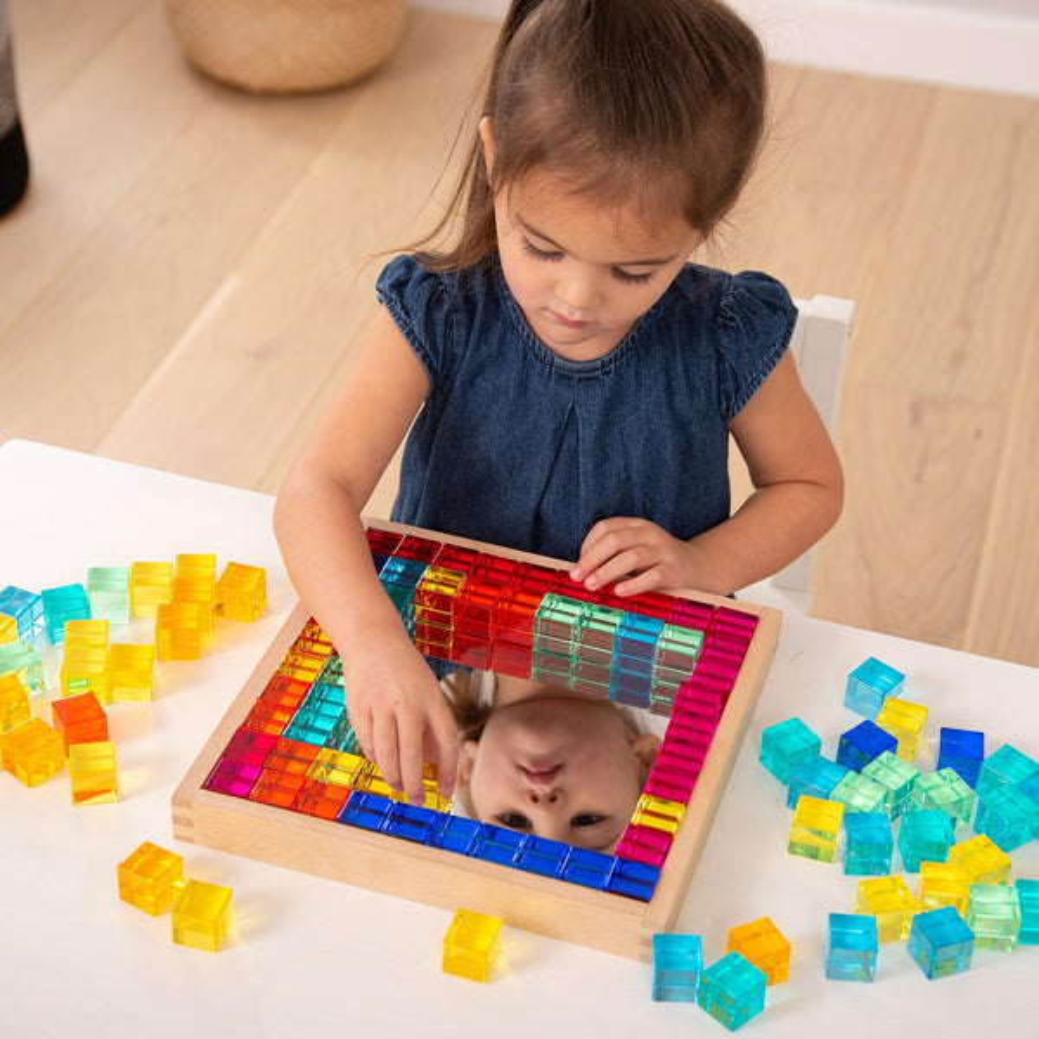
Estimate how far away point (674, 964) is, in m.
1.312
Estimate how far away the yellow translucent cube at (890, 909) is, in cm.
136.6
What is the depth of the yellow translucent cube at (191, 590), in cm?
154.3
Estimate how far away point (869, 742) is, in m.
1.467
